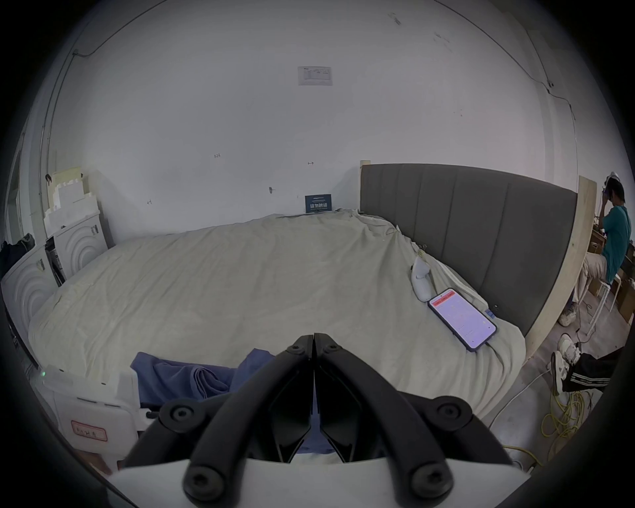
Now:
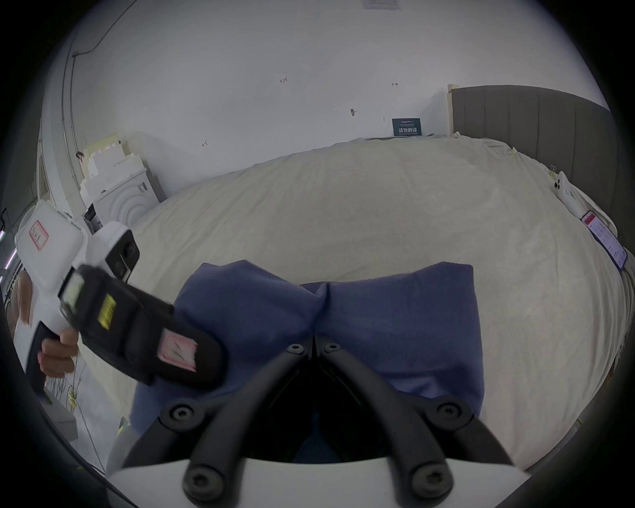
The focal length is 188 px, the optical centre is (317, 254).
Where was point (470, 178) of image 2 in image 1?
[308, 278]
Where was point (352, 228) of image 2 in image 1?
[202, 322]
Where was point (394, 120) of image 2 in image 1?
[307, 197]
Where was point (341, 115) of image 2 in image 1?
[261, 192]
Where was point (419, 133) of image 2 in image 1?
[329, 208]
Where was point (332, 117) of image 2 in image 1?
[253, 194]
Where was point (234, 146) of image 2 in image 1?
[173, 209]
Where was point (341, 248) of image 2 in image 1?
[192, 334]
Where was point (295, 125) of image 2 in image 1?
[223, 198]
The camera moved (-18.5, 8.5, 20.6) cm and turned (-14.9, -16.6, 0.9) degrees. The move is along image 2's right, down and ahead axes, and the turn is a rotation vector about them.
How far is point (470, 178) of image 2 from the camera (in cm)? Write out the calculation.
Same point in image 1: (308, 278)
Lens distortion: too large to triangulate
Depth ≈ 27.3 cm
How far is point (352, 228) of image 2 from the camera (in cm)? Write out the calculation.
Same point in image 1: (202, 322)
Lens distortion: too large to triangulate
Depth ≈ 23.3 cm
